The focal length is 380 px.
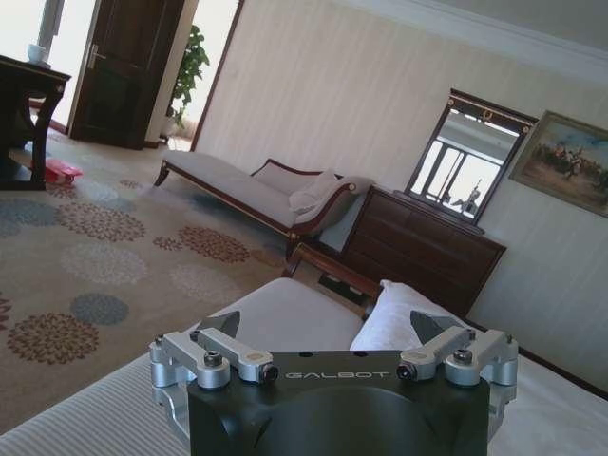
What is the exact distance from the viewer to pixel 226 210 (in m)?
3.744

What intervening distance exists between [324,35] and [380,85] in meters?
0.756

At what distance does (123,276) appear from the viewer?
201.4 centimetres

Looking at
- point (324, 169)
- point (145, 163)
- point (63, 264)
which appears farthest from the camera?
point (145, 163)

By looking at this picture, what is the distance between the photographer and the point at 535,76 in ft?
9.962

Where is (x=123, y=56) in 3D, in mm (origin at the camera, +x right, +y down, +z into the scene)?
(-1910, -1862, 3912)

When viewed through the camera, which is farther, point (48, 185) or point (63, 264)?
point (48, 185)

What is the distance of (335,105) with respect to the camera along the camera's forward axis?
11.951 feet

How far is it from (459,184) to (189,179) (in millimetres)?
2440

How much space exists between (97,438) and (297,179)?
317.2 cm

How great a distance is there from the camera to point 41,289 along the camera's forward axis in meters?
1.677

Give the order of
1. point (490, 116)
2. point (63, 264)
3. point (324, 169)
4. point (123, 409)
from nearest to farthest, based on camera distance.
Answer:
point (123, 409), point (63, 264), point (490, 116), point (324, 169)

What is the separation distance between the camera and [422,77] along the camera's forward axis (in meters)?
3.339

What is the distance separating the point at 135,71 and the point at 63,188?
2005mm

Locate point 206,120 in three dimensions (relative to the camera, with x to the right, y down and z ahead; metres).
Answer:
(-1.096, -1.255, 4.150)

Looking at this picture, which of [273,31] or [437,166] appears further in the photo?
[273,31]

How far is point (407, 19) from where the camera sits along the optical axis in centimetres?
332.3

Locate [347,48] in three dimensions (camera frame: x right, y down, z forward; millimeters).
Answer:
(398, -1751, 3539)

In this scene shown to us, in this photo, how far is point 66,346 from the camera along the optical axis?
144.6 centimetres

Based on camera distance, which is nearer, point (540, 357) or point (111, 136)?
point (540, 357)

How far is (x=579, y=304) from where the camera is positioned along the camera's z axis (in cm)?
310.0

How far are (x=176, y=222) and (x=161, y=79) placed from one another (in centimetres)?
233.5

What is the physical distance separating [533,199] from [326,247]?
184.4cm
